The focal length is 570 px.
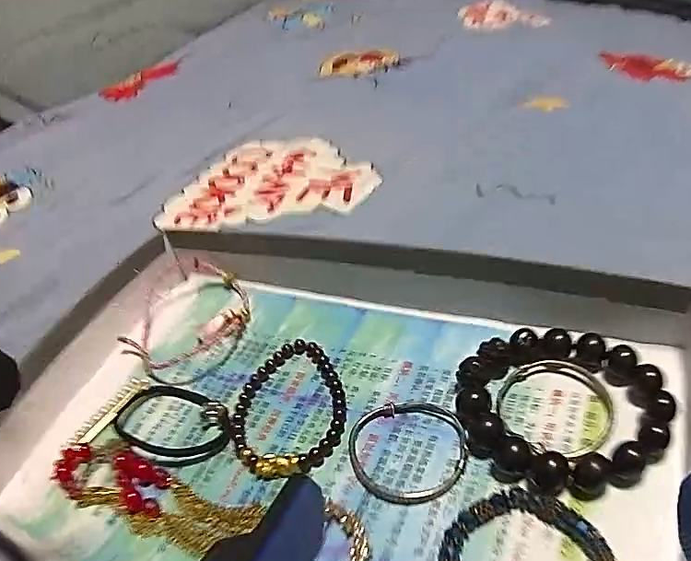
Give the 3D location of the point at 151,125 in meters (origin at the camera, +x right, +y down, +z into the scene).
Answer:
(-0.211, -0.162, 0.561)

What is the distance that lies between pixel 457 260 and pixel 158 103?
0.493 m

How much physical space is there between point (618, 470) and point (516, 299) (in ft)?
0.308

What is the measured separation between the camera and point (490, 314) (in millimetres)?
251

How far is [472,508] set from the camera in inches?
6.95

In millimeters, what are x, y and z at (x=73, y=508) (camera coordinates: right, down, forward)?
(-123, 90, 210)

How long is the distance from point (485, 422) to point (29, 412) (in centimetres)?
21.8

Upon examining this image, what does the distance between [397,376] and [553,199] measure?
0.575 feet

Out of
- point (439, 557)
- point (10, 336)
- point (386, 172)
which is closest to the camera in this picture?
point (439, 557)

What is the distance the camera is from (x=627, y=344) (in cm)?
22.0

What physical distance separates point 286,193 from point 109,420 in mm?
205

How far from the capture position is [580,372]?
215 mm

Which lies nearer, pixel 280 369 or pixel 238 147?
pixel 280 369

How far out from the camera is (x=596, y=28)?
2.417 ft

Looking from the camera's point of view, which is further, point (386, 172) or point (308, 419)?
point (386, 172)

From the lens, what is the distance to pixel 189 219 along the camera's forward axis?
0.391m

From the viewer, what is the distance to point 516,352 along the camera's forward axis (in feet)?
0.741

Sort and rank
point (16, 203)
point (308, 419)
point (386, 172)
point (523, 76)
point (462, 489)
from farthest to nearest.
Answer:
point (523, 76)
point (16, 203)
point (386, 172)
point (308, 419)
point (462, 489)

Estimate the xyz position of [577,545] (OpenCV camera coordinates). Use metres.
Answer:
(0.072, 0.087, 0.159)

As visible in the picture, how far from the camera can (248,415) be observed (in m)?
0.239

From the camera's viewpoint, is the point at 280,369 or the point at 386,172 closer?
the point at 280,369

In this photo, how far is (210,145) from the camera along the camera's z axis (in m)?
0.496

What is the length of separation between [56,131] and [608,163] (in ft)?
1.936
